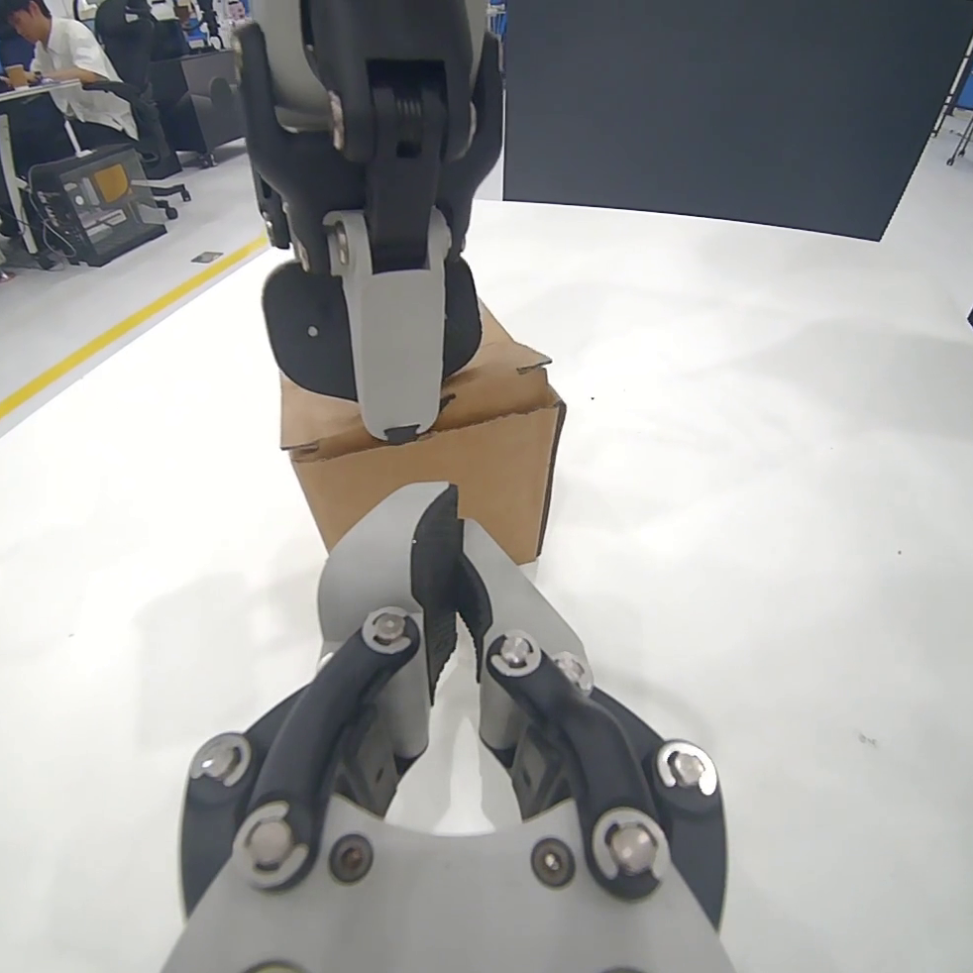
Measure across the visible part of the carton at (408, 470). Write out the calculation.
Physical span: about 8.9 cm
Edges: (309, 507), (564, 412)
Apparent span = sqrt((564 - 309)^2 + (507 - 412)^2) = 272 px
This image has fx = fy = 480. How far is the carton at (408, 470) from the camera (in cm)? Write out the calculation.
Depth = focal length * physical span / apparent span = 480 * 8.9 / 272 = 15.7 cm
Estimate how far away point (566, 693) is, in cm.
8.0
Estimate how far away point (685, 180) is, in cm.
85.5
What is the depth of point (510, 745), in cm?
8.5
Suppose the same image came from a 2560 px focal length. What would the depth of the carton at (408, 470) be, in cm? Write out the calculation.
Depth = focal length * physical span / apparent span = 2560 * 8.9 / 272 = 83.8 cm
